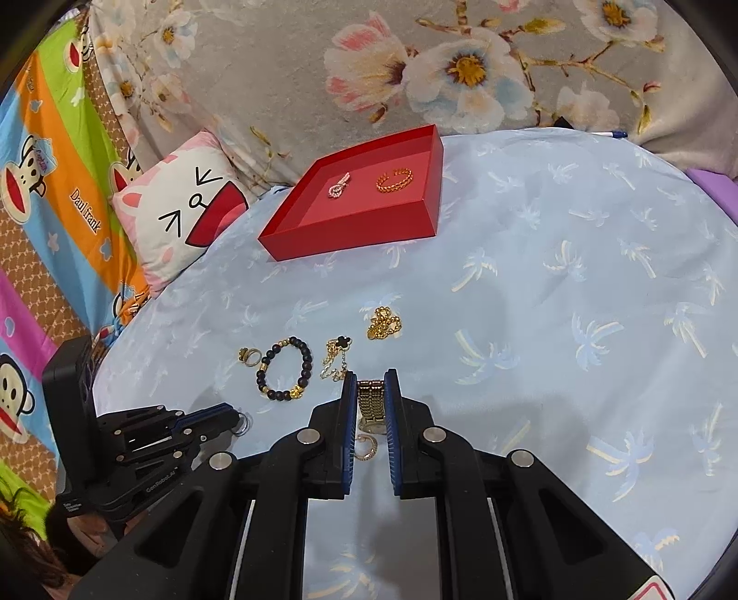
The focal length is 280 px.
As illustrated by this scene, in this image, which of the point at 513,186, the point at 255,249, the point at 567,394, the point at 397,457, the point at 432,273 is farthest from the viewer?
the point at 255,249

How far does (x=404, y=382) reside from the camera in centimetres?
19.3

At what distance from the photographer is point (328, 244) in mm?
349

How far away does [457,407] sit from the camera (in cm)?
16.5

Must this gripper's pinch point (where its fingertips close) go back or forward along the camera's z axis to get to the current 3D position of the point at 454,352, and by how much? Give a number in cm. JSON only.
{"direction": "forward", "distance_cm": 6.5}

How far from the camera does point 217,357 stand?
293mm

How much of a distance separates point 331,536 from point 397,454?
0.372 ft

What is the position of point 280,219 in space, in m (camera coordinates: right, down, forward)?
(-0.140, -0.141, 0.413)

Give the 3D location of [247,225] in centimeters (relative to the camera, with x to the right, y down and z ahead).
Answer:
(-27.4, -18.7, 57.3)

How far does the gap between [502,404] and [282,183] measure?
720mm

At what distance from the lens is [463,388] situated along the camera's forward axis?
0.17m

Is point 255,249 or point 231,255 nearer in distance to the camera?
point 255,249

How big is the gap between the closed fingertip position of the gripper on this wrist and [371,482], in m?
0.07

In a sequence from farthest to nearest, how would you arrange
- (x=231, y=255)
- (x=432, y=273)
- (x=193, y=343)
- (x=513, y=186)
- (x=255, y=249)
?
(x=231, y=255)
(x=255, y=249)
(x=193, y=343)
(x=513, y=186)
(x=432, y=273)

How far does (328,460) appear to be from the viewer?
0.234 feet

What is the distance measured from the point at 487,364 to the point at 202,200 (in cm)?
68.6

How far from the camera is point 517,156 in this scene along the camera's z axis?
0.33m

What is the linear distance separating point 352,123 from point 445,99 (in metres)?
0.19

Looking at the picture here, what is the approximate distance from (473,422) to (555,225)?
0.717 ft

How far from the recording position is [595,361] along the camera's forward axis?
142mm

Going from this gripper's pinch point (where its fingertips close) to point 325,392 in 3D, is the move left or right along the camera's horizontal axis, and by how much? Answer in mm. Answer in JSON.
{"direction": "left", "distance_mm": 35}

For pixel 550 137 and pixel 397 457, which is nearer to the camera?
pixel 397 457

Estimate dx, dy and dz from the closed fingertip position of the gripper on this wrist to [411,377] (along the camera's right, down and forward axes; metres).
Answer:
(0.027, 0.010, 0.064)

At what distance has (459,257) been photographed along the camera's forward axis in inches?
10.25

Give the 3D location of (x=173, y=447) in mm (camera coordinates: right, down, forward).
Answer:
(-132, 92, 141)

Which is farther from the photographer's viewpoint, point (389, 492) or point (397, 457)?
point (389, 492)

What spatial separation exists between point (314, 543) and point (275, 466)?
0.394 feet
